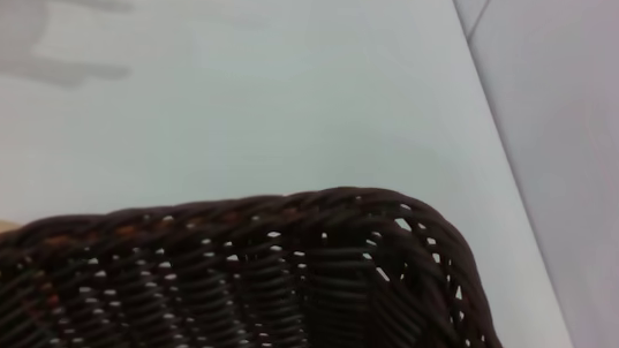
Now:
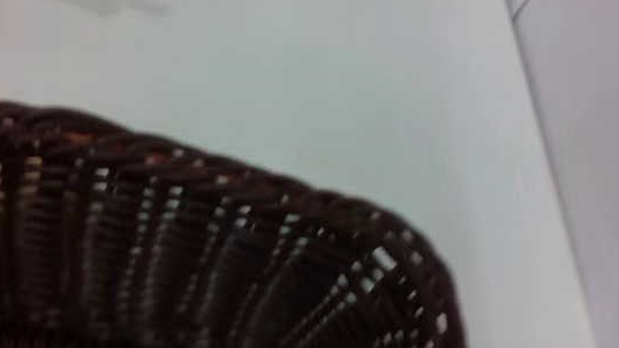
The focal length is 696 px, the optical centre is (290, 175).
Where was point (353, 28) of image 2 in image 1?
[310, 68]
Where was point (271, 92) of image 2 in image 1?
[232, 142]
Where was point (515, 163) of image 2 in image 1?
[479, 181]
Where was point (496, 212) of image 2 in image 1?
[461, 233]
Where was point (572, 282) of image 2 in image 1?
[541, 294]
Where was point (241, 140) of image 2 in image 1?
[205, 192]
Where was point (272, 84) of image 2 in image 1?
[233, 134]
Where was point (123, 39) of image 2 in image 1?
[86, 109]
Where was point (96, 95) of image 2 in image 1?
[62, 167]
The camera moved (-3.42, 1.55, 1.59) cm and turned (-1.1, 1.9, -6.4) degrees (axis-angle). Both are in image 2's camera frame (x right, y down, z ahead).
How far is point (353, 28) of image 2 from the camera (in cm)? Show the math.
Same point in image 1: (310, 68)
Lens distortion: small
With the camera's turn undone = (310, 68) rotated by (1.1, -1.9, 6.4) degrees = (300, 56)
Parallax in x = 300 - 353 = -53 px
Pixels from centre = 300 - 290 = 10 px
Depth = (focal length * move right - pixels from centre * move ahead) / parallax = (696 * (-3.42) - 10 * 1.59) / (-53) = (-2380.32 - 15.9) / (-53) = -2396.22 / (-53) = 45.2 cm
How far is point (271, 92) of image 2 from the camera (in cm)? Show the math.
Same point in image 1: (232, 142)
Lens distortion: small
With the camera's turn undone = (232, 142) rotated by (1.1, -1.9, 6.4) degrees = (213, 121)
Parallax in x = 213 - 271 = -58 px
Pixels from centre = 213 - 290 = -77 px
Depth = (focal length * move right - pixels from centre * move ahead) / parallax = (696 * (-3.42) - (-77) * 1.59) / (-58) = (-2380.32 - (-122.43)) / (-58) = -2257.89 / (-58) = 38.9 cm
